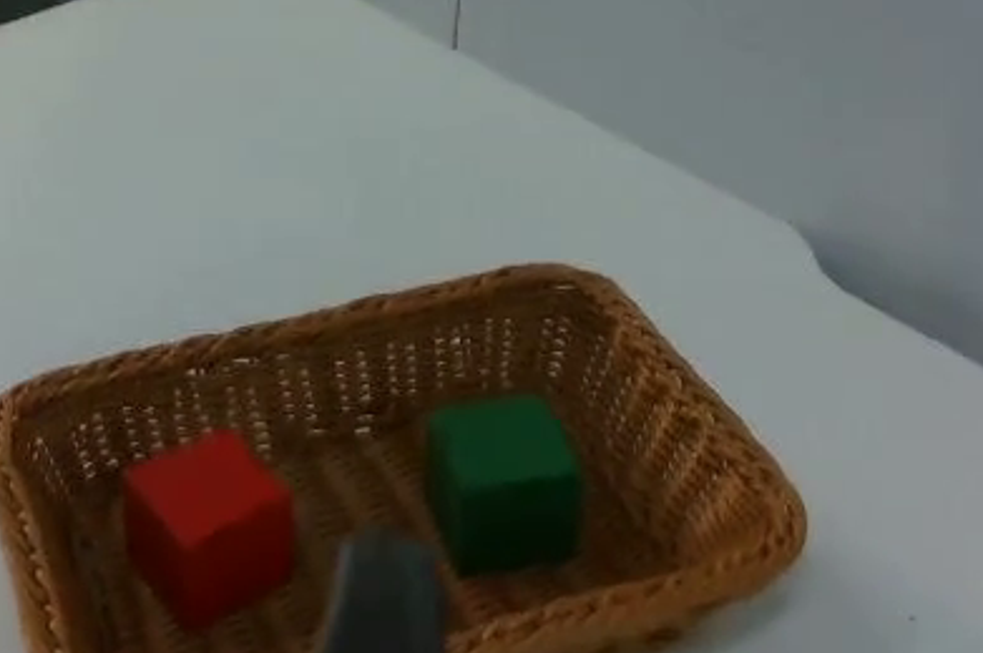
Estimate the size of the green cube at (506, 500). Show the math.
Physical size ≈ 6.8 cm
Edge pixels: (490, 399), (517, 565)
Apparent size = √((517 - 490)² + (565 - 399)²) = 168 px
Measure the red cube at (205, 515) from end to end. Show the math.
Physical size ≈ 6.7 cm
Edge pixels: (173, 451), (249, 602)
Apparent size = √((249 - 173)² + (602 - 451)²) = 169 px
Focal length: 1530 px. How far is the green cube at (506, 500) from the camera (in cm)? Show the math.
Distance from the camera = focal length × physical size / apparent size = 1530 × 6.8 / 168 = 61.9 cm
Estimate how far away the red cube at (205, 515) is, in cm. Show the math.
Distance from the camera = focal length × physical size / apparent size = 1530 × 6.7 / 169 = 60.7 cm
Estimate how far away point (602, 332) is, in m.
0.687
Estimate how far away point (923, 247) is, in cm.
79.5
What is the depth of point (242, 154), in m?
0.902
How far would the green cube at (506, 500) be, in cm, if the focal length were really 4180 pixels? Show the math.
Distance from the camera = focal length × physical size / apparent size = 4180 × 6.8 / 168 = 169.2 cm
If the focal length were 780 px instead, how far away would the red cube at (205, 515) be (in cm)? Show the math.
Distance from the camera = focal length × physical size / apparent size = 780 × 6.7 / 169 = 30.9 cm
